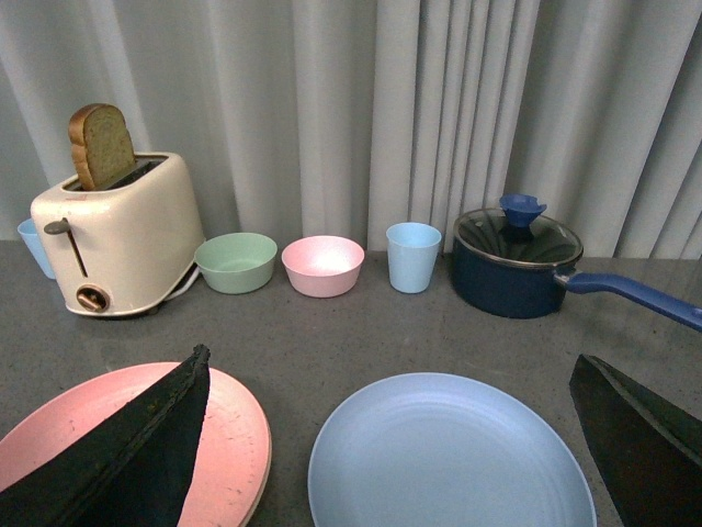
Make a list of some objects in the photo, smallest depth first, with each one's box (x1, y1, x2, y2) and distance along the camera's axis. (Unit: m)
pink plate: [0, 362, 271, 527]; 0.377 m
blue plate: [308, 373, 597, 527]; 0.397 m
cream toaster: [31, 153, 205, 317]; 0.507 m
dark blue saucepan: [452, 194, 702, 332]; 0.535 m
bread slice: [69, 103, 136, 191]; 0.546 m
light blue cup: [18, 218, 55, 280]; 0.638 m
light blue cup: [386, 222, 442, 293]; 0.652 m
pink bowl: [282, 236, 365, 298]; 0.676 m
green bowl: [194, 233, 278, 294]; 0.682 m

